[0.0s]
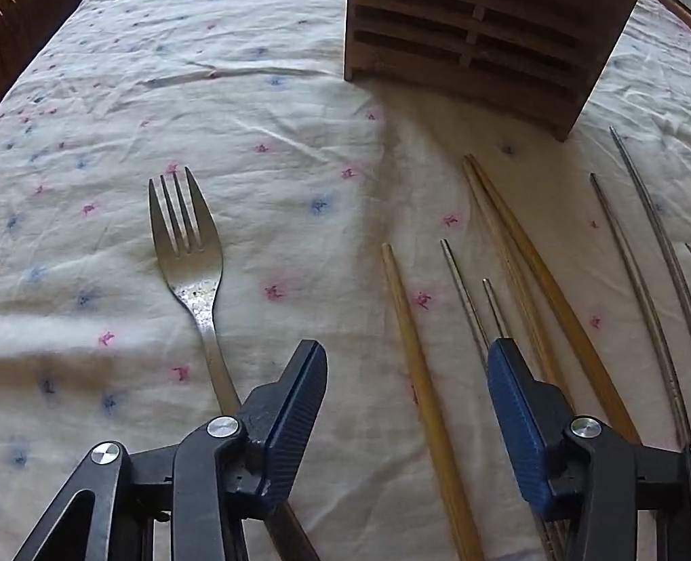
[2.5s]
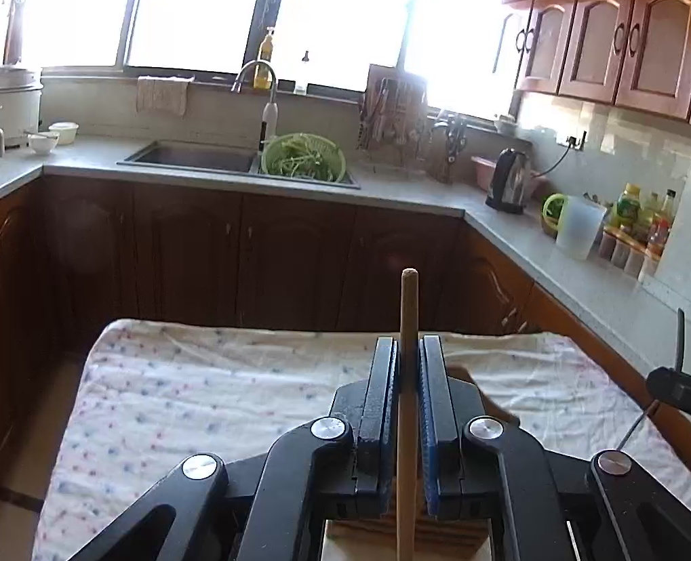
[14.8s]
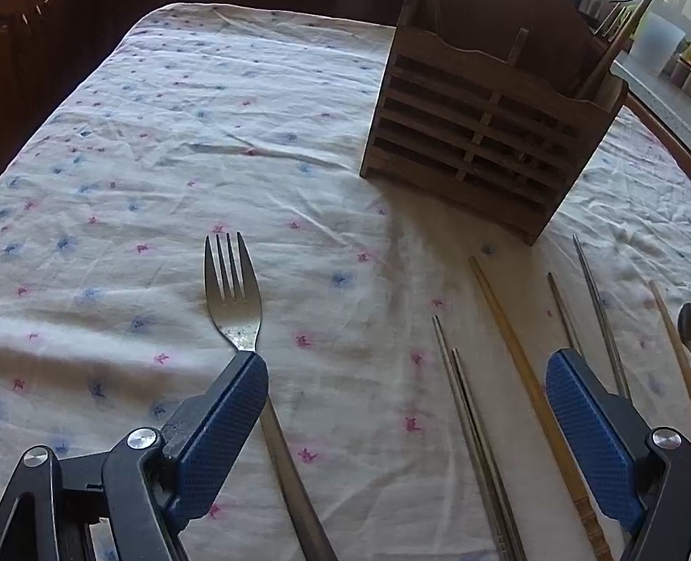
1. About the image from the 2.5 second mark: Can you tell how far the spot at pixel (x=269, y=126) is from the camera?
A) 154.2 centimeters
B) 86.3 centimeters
A
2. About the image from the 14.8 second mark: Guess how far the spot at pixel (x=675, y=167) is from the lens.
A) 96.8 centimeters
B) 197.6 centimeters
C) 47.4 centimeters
C
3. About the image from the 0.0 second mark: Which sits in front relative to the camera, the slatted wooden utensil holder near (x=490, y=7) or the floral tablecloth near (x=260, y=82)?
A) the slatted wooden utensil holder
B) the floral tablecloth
A
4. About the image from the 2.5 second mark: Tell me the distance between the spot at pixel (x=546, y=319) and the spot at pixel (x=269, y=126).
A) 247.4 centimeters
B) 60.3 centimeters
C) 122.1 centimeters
C
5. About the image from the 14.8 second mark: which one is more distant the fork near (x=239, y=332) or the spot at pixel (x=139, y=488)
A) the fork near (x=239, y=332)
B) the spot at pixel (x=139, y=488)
A
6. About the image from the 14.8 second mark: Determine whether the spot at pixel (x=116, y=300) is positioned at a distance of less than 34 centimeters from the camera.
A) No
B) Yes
B
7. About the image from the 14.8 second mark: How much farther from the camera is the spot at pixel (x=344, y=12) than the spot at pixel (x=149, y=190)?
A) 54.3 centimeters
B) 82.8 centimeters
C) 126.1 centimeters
B
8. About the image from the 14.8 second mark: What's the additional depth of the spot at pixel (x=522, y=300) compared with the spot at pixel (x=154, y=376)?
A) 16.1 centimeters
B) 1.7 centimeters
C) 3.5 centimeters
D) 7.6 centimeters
D
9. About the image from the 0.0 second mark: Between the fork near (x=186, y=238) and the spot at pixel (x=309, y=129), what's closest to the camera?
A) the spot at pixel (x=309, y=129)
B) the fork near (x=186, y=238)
B
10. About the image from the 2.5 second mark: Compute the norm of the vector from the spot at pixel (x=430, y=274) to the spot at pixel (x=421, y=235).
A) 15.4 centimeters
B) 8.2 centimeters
A
